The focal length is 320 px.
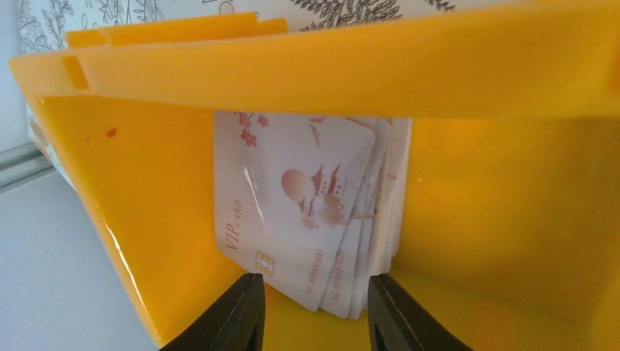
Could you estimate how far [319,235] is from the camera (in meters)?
0.107

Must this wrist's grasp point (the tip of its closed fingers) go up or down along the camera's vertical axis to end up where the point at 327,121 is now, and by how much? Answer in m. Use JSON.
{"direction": "up", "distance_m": 0.049}

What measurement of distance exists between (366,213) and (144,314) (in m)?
0.098

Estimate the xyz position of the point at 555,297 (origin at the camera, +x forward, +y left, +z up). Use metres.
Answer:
(0.114, -0.089, -0.045)

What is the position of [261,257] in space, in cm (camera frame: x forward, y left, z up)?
(12.9, 2.0, -3.4)

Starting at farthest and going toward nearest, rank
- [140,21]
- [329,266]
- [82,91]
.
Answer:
[140,21] > [329,266] > [82,91]

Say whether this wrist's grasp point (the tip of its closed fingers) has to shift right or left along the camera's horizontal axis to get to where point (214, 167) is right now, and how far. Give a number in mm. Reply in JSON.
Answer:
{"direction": "left", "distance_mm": 38}

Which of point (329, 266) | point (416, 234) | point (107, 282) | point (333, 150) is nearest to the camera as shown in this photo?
point (333, 150)

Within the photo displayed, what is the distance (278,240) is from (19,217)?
371 millimetres

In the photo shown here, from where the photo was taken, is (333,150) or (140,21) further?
(140,21)

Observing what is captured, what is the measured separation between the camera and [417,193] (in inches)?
4.91

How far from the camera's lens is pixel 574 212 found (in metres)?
0.100

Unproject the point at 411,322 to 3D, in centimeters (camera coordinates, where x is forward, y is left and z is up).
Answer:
(6.2, -2.0, -2.9)

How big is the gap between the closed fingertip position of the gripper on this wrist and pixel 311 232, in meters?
0.020

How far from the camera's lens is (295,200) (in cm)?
10.5

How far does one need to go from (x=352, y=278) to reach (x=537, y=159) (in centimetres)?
7.1

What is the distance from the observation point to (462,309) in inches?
4.90

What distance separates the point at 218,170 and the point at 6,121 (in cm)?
32.4

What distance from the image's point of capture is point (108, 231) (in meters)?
0.106

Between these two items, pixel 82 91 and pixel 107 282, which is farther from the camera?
pixel 107 282

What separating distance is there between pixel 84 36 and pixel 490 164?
0.120m

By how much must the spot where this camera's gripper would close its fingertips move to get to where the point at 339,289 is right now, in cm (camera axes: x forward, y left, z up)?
(2.1, -0.9, -0.8)

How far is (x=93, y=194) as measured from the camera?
0.099m

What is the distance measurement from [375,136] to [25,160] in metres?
0.428

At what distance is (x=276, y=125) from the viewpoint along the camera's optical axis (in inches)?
3.71

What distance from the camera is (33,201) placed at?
0.349 metres

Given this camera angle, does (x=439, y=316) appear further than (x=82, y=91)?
Yes
